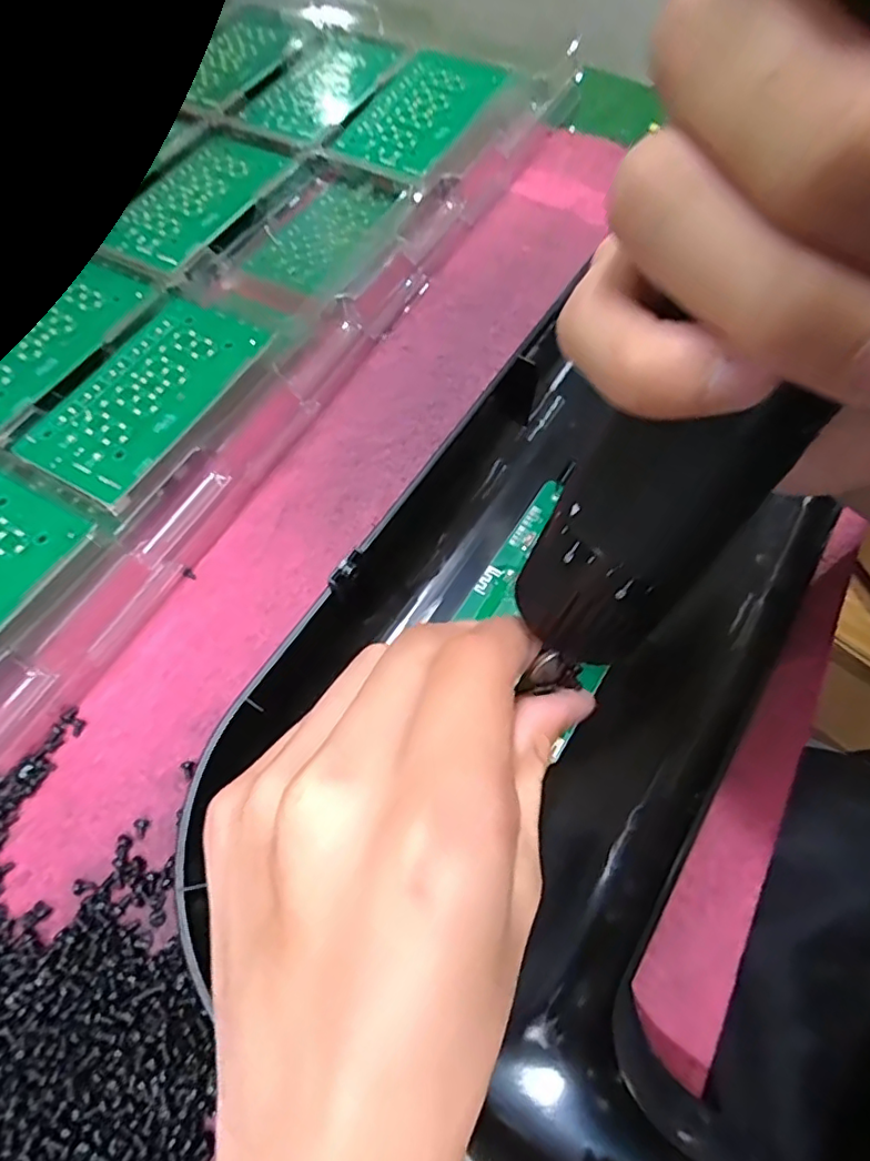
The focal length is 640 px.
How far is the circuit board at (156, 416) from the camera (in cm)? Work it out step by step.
Edge pixels: (60, 480), (227, 314)
True size ≈ 10.4 cm
Size in the image = √((227 - 60)² + (480 - 314)²) = 235 px
Depth = focal length · true size / size in the image = 640 · 10.4 / 235 = 28.3 cm
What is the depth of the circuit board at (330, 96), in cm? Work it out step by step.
Edge pixels: (271, 133), (379, 41)
True size ≈ 8.4 cm
Size in the image = √((379 - 271)² + (133 - 41)²) = 142 px
Depth = focal length · true size / size in the image = 640 · 8.4 / 142 = 37.9 cm
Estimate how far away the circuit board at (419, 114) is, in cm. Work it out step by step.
Edge pixels: (332, 148), (505, 71)
True size ≈ 10.9 cm
Size in the image = √((505 - 332)² + (148 - 71)²) = 189 px
Depth = focal length · true size / size in the image = 640 · 10.9 / 189 = 36.9 cm
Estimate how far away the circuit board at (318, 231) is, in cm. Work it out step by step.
Edge pixels: (274, 285), (373, 186)
True size ≈ 7.5 cm
Size in the image = √((373 - 274)² + (285 - 186)²) = 140 px
Depth = focal length · true size / size in the image = 640 · 7.5 / 140 = 34.3 cm
